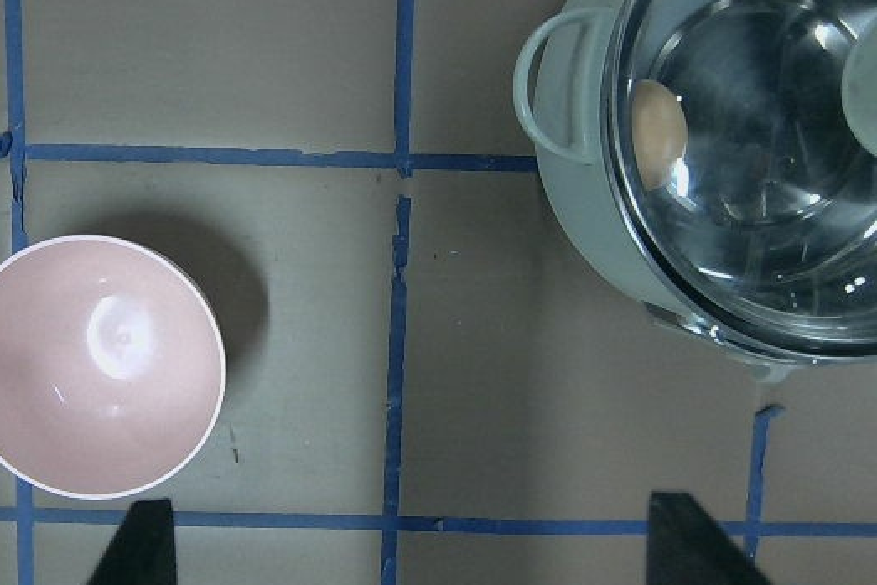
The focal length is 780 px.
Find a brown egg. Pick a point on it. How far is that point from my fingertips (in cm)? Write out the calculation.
Where the fingertips would meet: at (405, 516), depth: about 16.0 cm
Brown egg: at (659, 124), depth: about 40.3 cm
Ahead = object depth - fingertip depth = 40.3 - 16.0 = 24.3 cm
Right of the fingertips: about 15.1 cm
Down from the fingertips: about -11.6 cm
Total distance = sqrt(ahead^2 + right^2 + down^2) = sqrt(24.3^2 + 15.1^2 + (-11.6)^2) = 30.9 cm
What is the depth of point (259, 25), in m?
0.471
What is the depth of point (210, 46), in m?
0.472
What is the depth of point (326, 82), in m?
0.475
